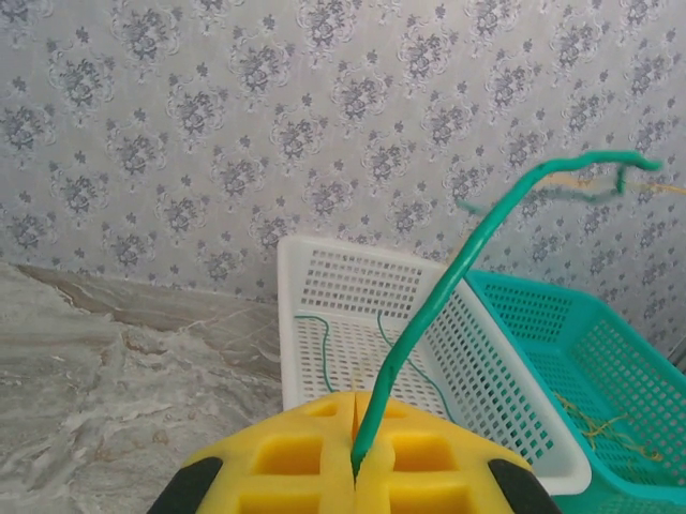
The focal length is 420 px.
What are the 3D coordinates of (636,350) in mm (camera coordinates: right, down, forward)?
(415, 134, 600)

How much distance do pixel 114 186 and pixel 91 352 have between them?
0.196 metres

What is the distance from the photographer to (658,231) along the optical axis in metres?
0.664

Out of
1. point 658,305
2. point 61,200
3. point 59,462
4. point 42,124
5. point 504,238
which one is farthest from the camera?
point 658,305

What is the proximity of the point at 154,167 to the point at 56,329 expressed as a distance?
206 millimetres

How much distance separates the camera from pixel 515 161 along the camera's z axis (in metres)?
0.561

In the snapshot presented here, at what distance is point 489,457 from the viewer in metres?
0.063

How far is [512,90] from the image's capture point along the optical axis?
512 mm

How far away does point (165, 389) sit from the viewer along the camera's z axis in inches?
16.42

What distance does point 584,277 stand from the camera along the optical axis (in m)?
0.689

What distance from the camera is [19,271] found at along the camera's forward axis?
493 millimetres

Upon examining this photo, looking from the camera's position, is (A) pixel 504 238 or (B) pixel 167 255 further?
(A) pixel 504 238

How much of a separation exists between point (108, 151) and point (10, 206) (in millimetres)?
140

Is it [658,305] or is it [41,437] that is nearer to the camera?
[41,437]

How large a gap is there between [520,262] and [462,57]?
1.060ft

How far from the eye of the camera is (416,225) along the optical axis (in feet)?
1.931

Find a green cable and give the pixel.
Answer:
[450, 289]

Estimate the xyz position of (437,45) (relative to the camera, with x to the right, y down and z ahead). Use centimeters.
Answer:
(10.1, -24.0, 47.2)
